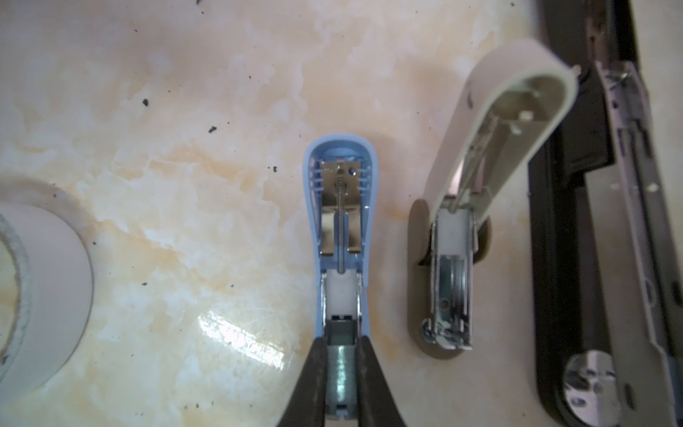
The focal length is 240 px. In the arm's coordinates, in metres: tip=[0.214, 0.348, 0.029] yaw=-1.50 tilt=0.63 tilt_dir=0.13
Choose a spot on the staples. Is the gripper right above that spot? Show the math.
Staples: pixel (340, 369)
Where the gripper would land: (336, 350)
Gap right in the image: about 0.002 m
Gap up in the image: about -0.005 m
Image right, in the arm's axes = (cos(yaw), sin(yaw)) = (cos(-1.50), sin(-1.50)) = (0.071, -0.997)
Image up, in the arm's axes = (-sin(yaw), cos(yaw)) = (0.997, 0.071)
Move = gap right * image right + gap up * image up = 0.002 * (0.071, -0.997) + (-0.005) * (0.997, 0.071) = (-0.005, -0.002) m
New position = tip + move = (0.214, 0.348) + (-0.005, -0.002) = (0.209, 0.346) m
Distance to move = sqrt((-0.005)^2 + (-0.002)^2) = 0.005 m
Lined up (within 0.02 m)? 0.005 < 0.02, so yes
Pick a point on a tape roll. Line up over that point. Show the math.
Tape roll: pixel (56, 277)
Where the gripper would land: (336, 350)
Gap right in the image: about -0.124 m
Gap up in the image: about 0.026 m
Image right, in the arm's axes = (cos(yaw), sin(yaw)) = (cos(-1.50), sin(-1.50)) = (0.071, -0.997)
Image up, in the arm's axes = (-sin(yaw), cos(yaw)) = (0.997, 0.071)
Move = gap right * image right + gap up * image up = -0.124 * (0.071, -0.997) + 0.026 * (0.997, 0.071) = (0.017, 0.125) m
New position = tip + move = (0.214, 0.348) + (0.017, 0.125) = (0.231, 0.473) m
Distance to move = sqrt(0.017^2 + 0.125^2) = 0.126 m
Lined up before moving (within 0.02 m)? 0.126 >= 0.02, so no
